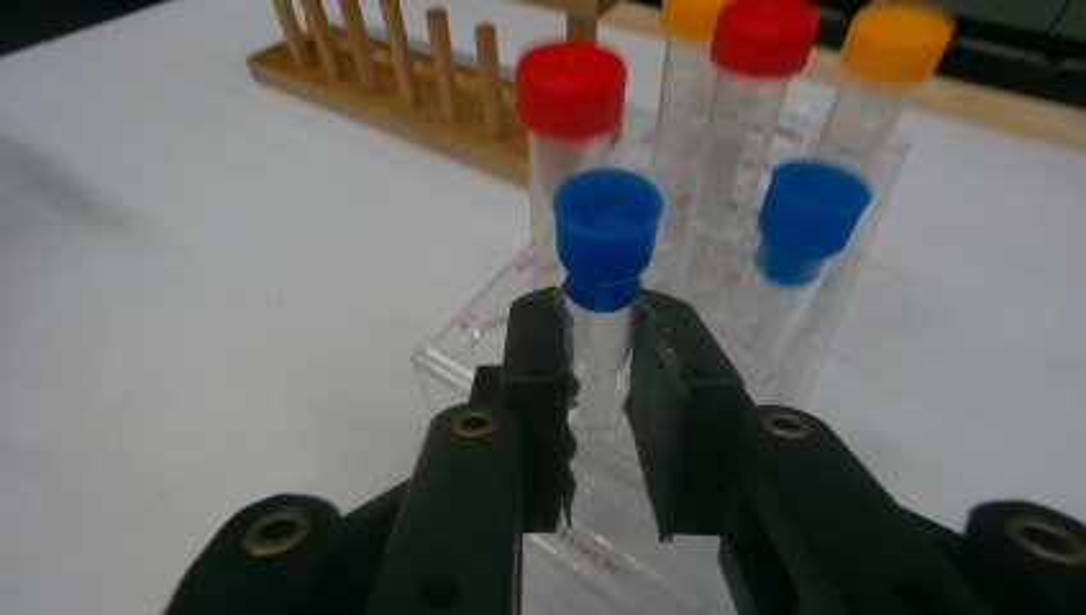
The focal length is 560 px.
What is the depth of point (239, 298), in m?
0.24
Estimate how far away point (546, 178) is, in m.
0.11
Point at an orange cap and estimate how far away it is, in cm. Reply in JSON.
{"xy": [900, 32], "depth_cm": 12.4}
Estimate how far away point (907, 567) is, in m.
0.05
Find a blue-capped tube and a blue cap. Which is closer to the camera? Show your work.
Blue-capped tube: at (820, 196), depth ≈ 9.1 cm
Blue cap: at (608, 203), depth ≈ 7.1 cm
Comparison: 7.1 < 9.1
Answer: blue cap
